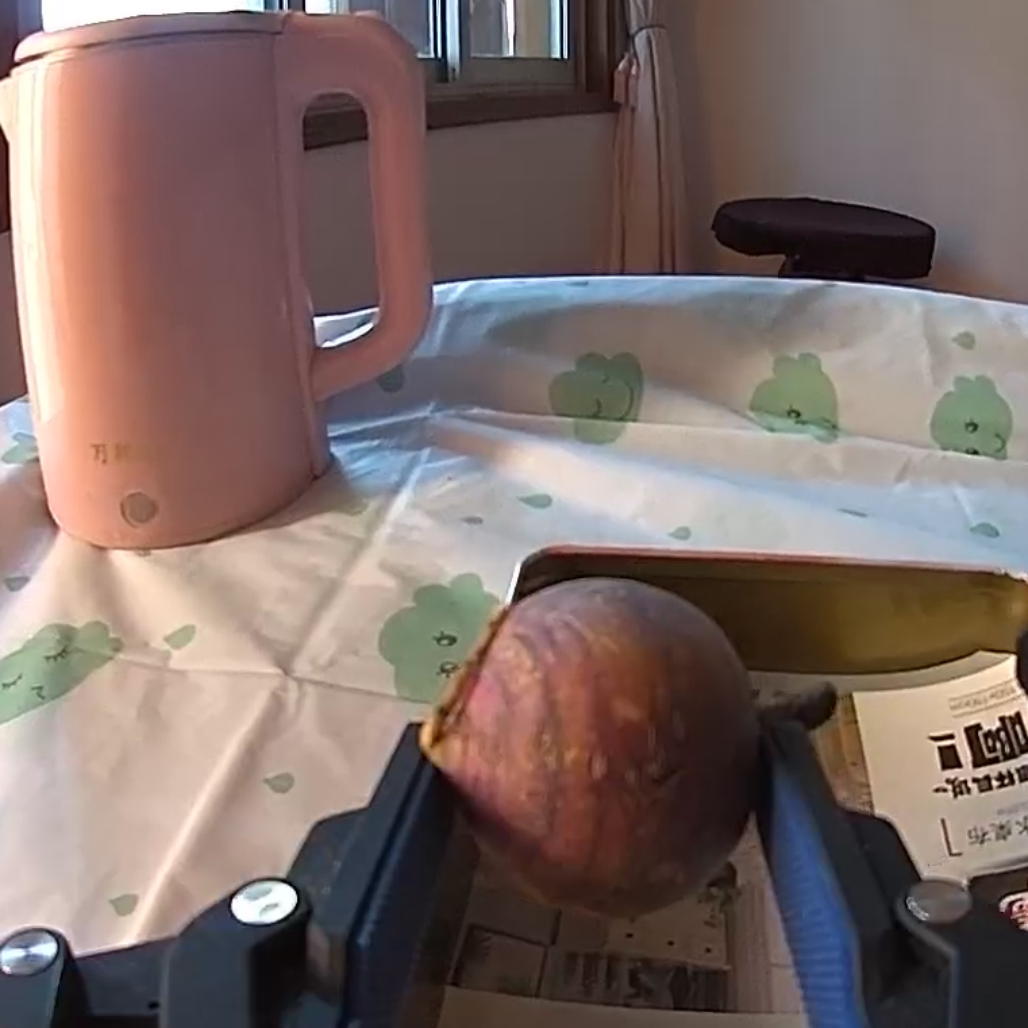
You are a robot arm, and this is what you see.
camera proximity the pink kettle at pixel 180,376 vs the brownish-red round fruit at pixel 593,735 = brownish-red round fruit
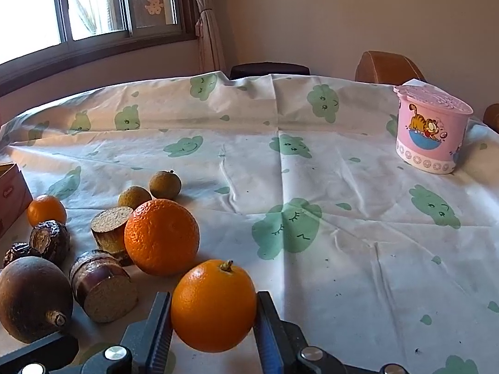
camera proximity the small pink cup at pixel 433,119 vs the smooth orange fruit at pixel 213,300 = smooth orange fruit
